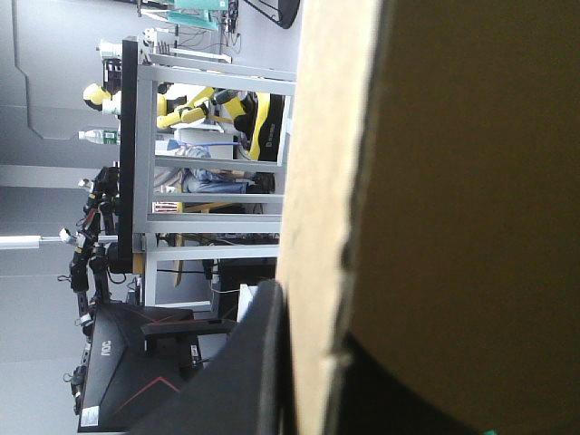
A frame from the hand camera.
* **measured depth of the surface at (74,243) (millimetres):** 1698
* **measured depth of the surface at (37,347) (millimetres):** 2896
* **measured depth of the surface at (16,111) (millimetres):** 4948
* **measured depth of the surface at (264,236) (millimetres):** 2118
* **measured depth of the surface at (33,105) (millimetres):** 4976
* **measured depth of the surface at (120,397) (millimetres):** 1329
